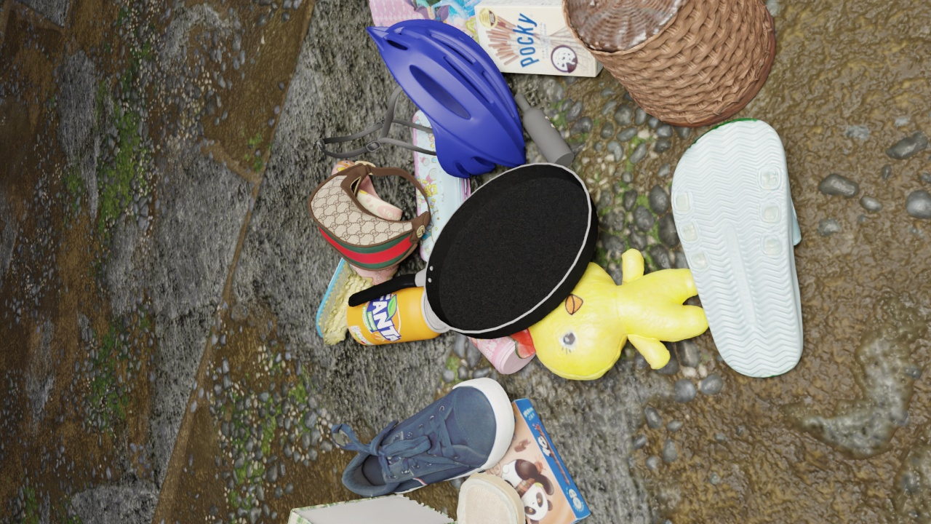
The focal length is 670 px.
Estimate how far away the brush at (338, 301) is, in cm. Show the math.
Opposite edges: (359, 275), (324, 343)
Actual size across the view ~ 11.4 cm
Size in pixels = sqrt((359 - 324)**2 + (343 - 275)**2) = 76 px
Distance = focal length * actual size / size in pixels = 670 * 11.4 / 76 = 100.5 cm
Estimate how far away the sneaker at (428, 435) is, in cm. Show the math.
Opposite edges: (342, 476), (515, 418)
Actual size across the view ~ 22.3 cm
Size in pixels = sqrt((515 - 342)**2 + (476 - 418)**2) = 182 px
Distance = focal length * actual size / size in pixels = 670 * 22.3 / 182 = 82.1 cm
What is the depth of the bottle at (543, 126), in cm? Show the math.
Opposite edges: (515, 93), (567, 166)
Actual size across the view ~ 10.8 cm
Size in pixels = sqrt((567 - 515)**2 + (166 - 93)**2) = 90 px
Distance = focal length * actual size / size in pixels = 670 * 10.8 / 90 = 80.4 cm
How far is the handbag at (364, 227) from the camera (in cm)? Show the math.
Opposite edges: (312, 216), (431, 216)
Actual size across the view ~ 15.6 cm
Size in pixels = 431 - 312 = 119 px
Distance = focal length * actual size / size in pixels = 670 * 15.6 / 119 = 87.8 cm
